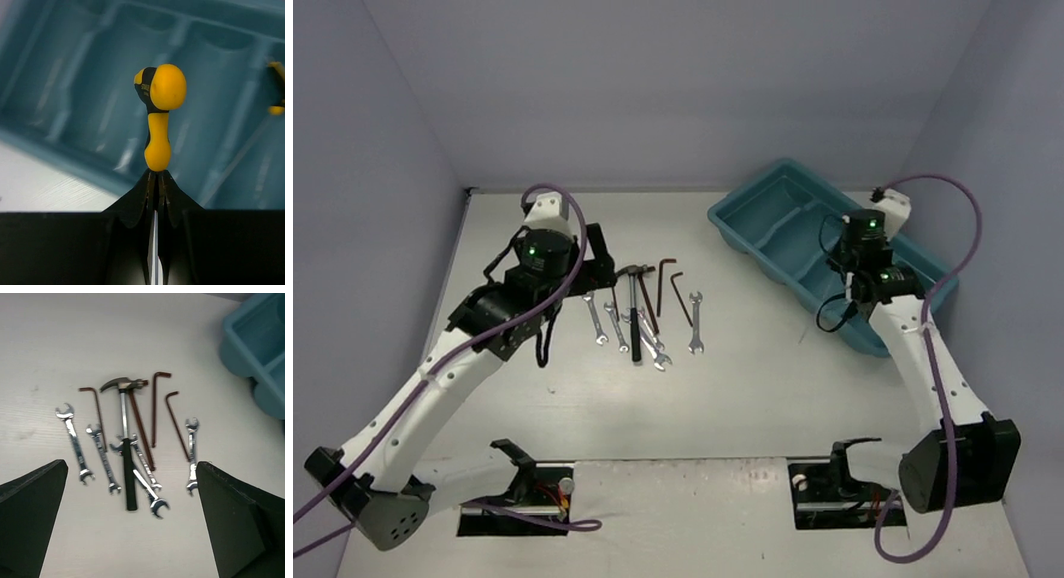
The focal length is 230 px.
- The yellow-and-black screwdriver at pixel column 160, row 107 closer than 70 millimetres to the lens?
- No.
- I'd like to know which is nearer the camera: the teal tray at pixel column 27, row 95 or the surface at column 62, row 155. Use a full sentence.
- Comparing how far the teal tray at pixel column 27, row 95 and the surface at column 62, row 155 are from the camera, the nearer is the surface at column 62, row 155.
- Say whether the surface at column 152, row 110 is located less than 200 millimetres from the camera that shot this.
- Yes.
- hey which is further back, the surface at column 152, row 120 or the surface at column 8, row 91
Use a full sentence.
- In this photo, of the surface at column 152, row 120 and the surface at column 8, row 91, the more distant one is the surface at column 8, row 91.
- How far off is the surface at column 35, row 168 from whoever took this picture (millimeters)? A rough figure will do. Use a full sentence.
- In camera coordinates, the surface at column 35, row 168 has a depth of 415 millimetres.
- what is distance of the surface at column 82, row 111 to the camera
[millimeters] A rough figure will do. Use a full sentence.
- From the lens, the surface at column 82, row 111 is about 375 millimetres away.
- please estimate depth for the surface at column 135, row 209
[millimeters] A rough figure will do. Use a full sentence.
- The surface at column 135, row 209 lies at roughly 82 millimetres from the camera.
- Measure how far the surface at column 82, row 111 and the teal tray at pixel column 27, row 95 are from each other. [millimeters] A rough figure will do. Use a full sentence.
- The surface at column 82, row 111 and the teal tray at pixel column 27, row 95 are 108 millimetres apart.
